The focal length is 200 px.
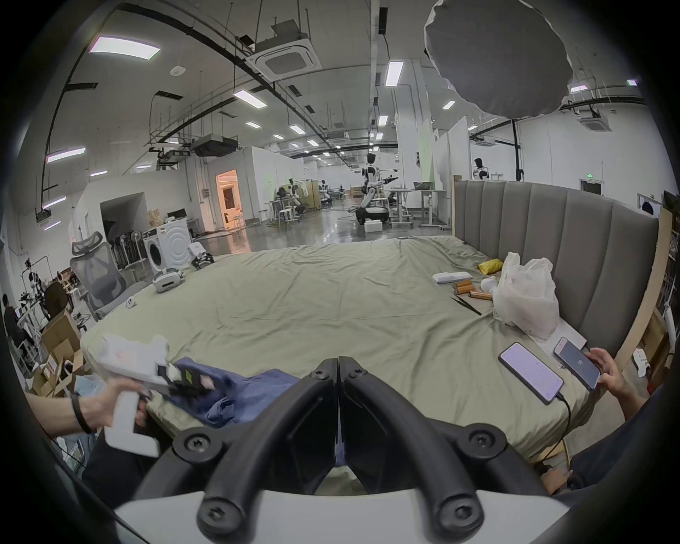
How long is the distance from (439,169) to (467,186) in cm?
322.9

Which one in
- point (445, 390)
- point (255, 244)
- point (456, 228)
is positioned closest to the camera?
point (445, 390)

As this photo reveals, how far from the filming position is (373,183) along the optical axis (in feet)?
12.912

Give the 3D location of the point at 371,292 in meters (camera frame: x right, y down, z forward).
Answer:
(0.100, 0.064, 0.641)

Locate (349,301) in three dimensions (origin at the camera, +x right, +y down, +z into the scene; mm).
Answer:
(27, 88, 604)

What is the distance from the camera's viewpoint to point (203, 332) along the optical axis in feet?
1.640

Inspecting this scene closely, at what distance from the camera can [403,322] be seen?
1.582 ft

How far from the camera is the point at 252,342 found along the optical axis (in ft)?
1.514

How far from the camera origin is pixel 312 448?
0.065m

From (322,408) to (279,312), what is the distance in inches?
21.39

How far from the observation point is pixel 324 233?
404.0 cm

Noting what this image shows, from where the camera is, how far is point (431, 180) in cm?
340.1

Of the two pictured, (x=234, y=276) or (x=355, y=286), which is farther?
(x=234, y=276)

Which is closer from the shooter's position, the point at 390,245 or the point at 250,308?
the point at 250,308

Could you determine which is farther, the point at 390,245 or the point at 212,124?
the point at 212,124

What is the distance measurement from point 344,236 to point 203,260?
2.682 meters

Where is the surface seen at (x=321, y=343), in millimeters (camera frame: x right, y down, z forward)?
(-43, 164, 448)

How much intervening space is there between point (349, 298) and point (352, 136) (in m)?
7.795

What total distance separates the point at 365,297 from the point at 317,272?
29.2cm

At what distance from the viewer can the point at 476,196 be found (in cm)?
79.0

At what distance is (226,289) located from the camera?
2.534 ft

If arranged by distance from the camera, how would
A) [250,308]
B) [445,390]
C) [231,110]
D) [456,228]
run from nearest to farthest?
[445,390]
[250,308]
[456,228]
[231,110]

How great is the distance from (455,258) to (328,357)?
2.329ft
